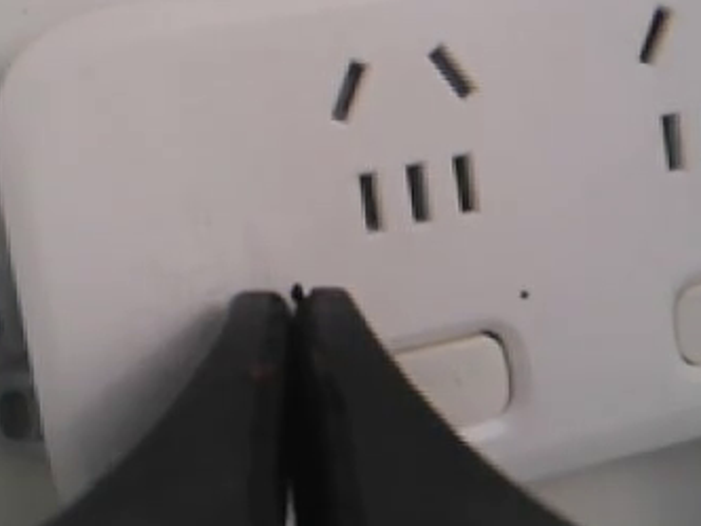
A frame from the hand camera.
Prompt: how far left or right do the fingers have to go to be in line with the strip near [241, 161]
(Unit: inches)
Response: 0.2 inches to the left

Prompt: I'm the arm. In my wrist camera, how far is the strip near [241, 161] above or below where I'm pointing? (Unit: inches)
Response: 1.0 inches up

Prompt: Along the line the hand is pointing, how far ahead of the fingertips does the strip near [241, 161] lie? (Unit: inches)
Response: ~0.5 inches

